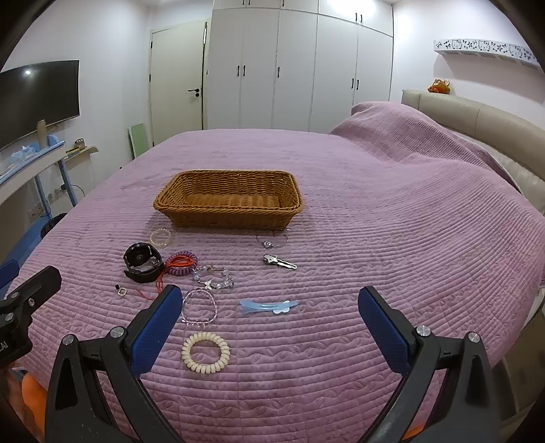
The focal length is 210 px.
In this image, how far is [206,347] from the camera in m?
0.211

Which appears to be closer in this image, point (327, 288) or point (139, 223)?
point (327, 288)

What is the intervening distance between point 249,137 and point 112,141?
1773 millimetres

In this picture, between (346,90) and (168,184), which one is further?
(346,90)

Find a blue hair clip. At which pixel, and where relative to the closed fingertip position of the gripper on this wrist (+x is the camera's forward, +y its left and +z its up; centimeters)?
(267, 306), offset (14.1, 0.7, -6.9)

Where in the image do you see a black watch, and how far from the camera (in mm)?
[141, 262], 301 mm

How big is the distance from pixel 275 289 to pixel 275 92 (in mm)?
2190

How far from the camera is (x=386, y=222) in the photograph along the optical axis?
1.522 ft

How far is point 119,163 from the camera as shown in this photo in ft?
6.255

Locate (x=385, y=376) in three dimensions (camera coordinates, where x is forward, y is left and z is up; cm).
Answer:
(17.8, -13.8, -18.1)

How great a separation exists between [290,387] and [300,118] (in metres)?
2.340

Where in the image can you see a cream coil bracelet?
(205, 352)

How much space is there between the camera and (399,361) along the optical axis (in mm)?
62

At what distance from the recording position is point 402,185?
62.5 cm

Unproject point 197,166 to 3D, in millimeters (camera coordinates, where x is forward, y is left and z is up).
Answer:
(712, 269, 224)

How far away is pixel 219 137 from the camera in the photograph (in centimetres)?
114.8

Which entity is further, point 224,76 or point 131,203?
point 224,76

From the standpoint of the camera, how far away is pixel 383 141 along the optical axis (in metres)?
1.072

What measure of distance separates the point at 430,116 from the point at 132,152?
3.242 meters

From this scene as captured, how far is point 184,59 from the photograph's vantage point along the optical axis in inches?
75.78

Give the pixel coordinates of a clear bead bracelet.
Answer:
(199, 307)

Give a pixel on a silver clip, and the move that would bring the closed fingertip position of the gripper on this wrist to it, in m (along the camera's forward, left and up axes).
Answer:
(279,261), offset (0.214, -0.012, -0.020)

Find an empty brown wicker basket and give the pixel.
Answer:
[228, 204]
